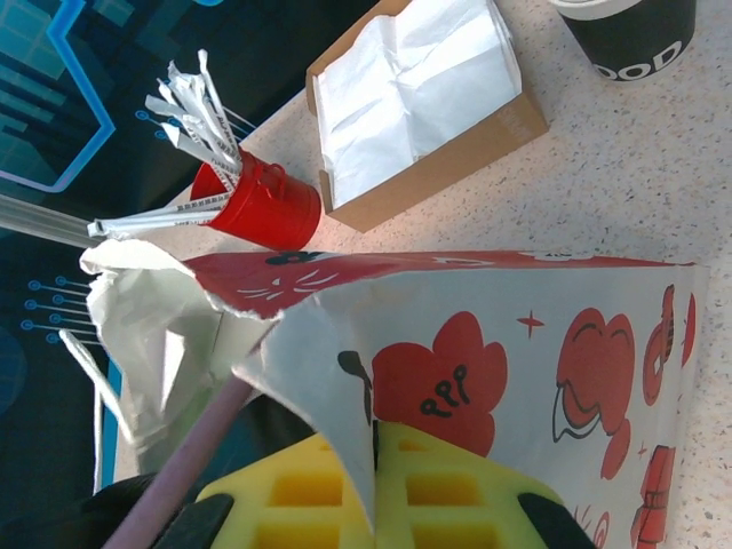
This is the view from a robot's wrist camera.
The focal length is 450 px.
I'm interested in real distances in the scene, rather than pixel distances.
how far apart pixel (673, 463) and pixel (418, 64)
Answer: 375 millimetres
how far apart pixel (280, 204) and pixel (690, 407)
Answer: 395 millimetres
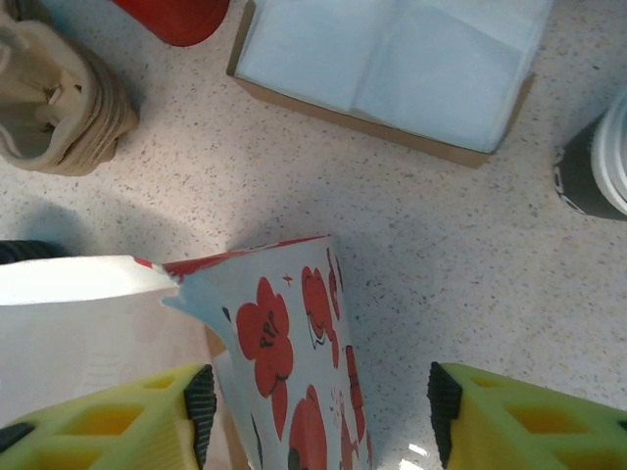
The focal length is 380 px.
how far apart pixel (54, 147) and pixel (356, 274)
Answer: 263 millimetres
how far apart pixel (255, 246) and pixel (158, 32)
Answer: 211 millimetres
